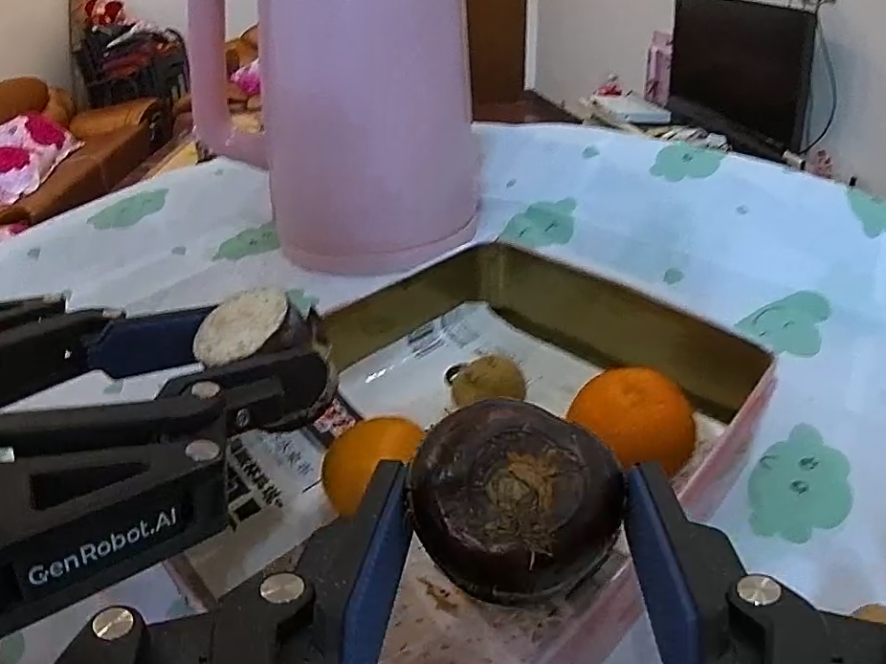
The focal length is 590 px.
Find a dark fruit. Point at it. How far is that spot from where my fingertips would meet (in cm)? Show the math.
Where the fingertips would meet: pixel (520, 487), depth ~ 12.9 cm
Dark fruit: pixel (516, 496), depth ~ 10.5 cm
Ahead = object depth - fingertip depth = 10.5 - 12.9 = -2.4 cm
Right of the fingertips ~ -0.1 cm
Down from the fingertips ~ -0.5 cm
Total distance = sqrt(ahead**2 + right**2 + down**2) = sqrt((-2.4)**2 + (-0.1)**2 + (-0.5)**2) = 2.5 cm
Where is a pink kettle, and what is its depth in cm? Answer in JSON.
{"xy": [366, 146], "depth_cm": 31.4}
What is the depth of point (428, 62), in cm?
30.7
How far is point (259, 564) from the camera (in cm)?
17.1
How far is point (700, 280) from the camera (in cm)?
34.2
